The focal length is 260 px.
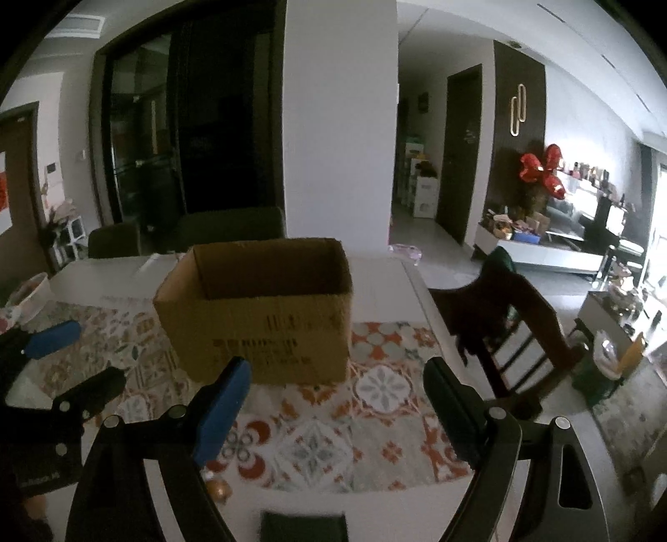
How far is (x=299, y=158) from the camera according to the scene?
122.4 cm

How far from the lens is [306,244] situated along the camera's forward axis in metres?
0.37

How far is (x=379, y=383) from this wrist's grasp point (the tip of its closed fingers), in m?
0.23

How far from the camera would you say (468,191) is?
238.3cm

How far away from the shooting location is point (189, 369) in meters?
0.30

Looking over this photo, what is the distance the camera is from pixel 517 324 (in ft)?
1.47

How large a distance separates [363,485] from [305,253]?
12.47 inches

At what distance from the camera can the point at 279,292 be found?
1.339 feet

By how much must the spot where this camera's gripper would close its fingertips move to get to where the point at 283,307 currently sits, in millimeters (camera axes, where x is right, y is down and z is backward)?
(-55, -16, -123)

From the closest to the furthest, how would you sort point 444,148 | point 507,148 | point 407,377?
point 407,377 < point 507,148 < point 444,148

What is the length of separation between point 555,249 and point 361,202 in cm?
208.1

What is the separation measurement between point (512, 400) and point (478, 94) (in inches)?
111.67

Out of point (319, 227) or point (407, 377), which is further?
point (319, 227)

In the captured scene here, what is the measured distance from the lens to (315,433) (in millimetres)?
270

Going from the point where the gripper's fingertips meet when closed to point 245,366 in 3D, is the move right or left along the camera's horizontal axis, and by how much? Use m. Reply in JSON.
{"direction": "left", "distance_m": 0.043}

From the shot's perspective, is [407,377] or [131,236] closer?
[407,377]

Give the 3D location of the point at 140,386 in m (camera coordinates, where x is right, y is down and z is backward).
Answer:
(-0.309, 0.155, -0.292)

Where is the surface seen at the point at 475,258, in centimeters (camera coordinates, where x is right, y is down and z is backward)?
(137.5, -28.5, -230.1)

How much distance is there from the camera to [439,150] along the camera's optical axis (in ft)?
9.78

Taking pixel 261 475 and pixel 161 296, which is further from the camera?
pixel 161 296

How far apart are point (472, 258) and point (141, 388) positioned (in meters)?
2.68

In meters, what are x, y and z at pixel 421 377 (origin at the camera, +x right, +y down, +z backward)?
(0.120, 0.130, -0.342)

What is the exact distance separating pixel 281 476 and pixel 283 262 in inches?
11.47

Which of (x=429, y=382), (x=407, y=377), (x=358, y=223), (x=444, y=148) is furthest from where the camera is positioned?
(x=444, y=148)

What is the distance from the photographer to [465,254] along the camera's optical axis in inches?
96.93

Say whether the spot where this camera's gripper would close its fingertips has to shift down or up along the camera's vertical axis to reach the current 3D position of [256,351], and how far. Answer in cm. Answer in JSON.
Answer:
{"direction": "down", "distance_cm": 3.8}

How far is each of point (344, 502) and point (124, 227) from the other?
1028mm
